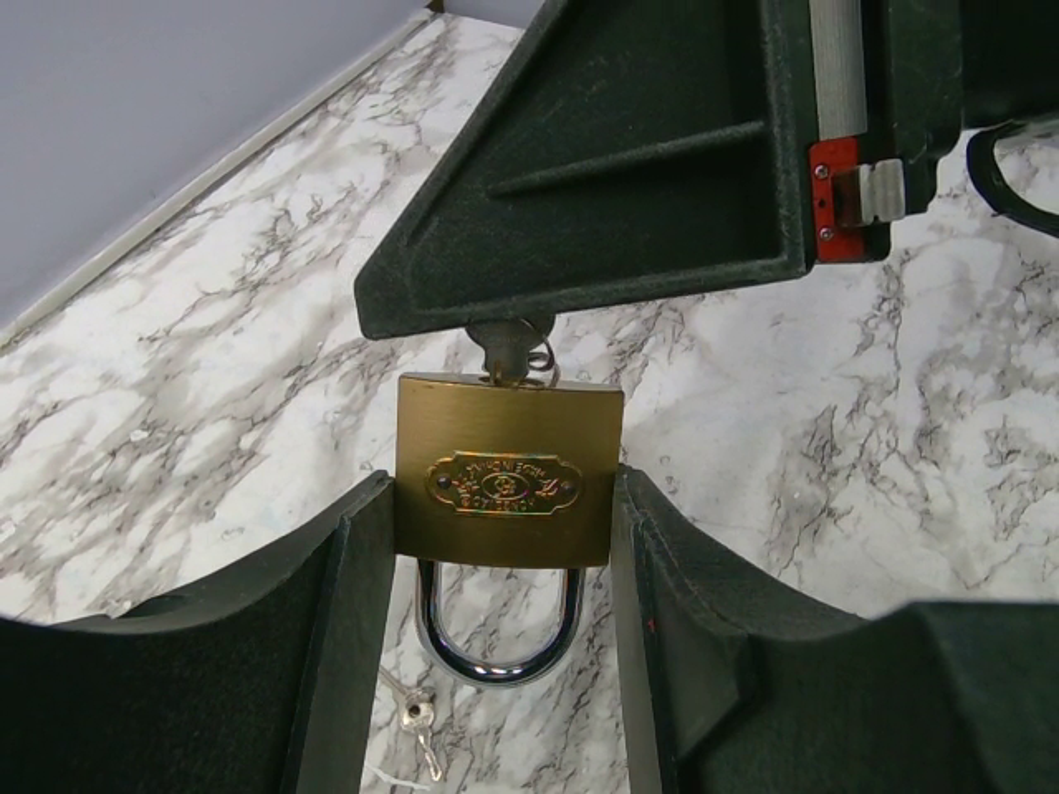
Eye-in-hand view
**Before I pick it up, is the brass padlock at [505, 467] wider than 0.92 inches? Reply YES or NO.**
YES

